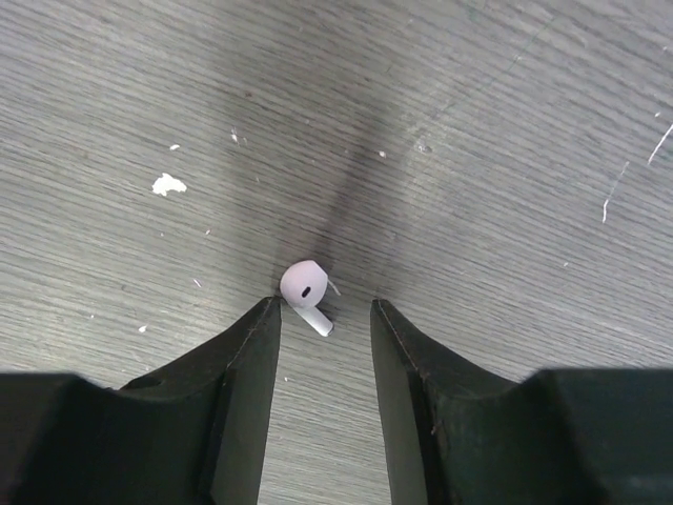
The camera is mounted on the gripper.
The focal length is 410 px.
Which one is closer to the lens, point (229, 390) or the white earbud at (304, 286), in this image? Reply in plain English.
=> Point (229, 390) is nearer the lens.
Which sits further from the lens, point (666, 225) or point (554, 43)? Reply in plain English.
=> Farther: point (666, 225)
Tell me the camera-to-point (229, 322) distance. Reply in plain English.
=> Its depth is about 0.158 m.
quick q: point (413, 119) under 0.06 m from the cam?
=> No.
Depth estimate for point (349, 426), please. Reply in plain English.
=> Around 0.191 m.
